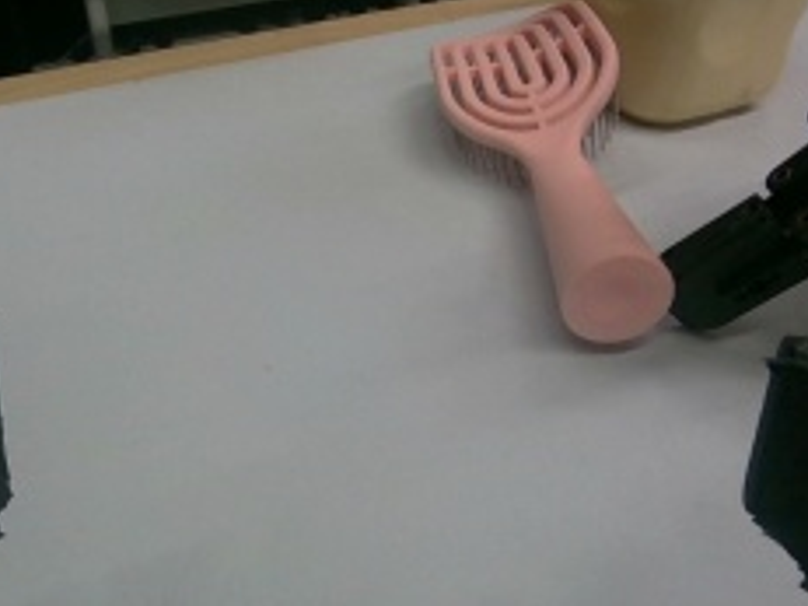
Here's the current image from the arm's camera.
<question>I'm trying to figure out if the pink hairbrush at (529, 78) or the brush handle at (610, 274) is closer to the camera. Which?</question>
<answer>brush handle</answer>
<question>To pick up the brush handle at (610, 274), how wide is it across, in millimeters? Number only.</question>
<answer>26</answer>
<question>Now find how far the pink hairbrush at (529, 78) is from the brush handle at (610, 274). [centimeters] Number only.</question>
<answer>13.9</answer>
